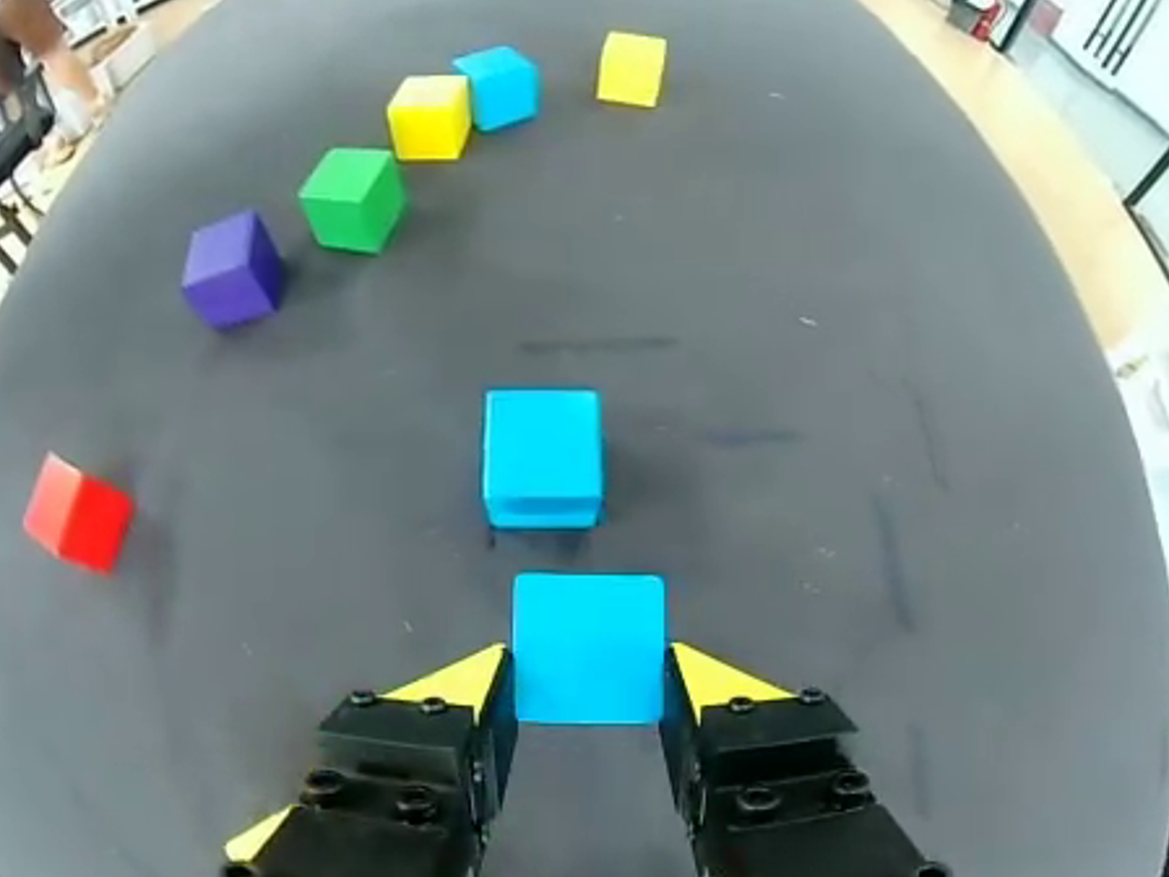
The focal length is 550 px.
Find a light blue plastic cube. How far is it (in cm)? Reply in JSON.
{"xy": [587, 633], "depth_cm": 9.9}
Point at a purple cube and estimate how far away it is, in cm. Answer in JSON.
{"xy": [235, 269], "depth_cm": 15.4}
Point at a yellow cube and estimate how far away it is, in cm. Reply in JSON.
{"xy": [430, 105], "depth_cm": 19.0}
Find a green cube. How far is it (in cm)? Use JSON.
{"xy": [350, 196], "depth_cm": 16.8}
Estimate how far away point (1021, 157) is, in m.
1.68
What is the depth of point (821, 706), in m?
0.07
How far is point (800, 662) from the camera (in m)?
0.15
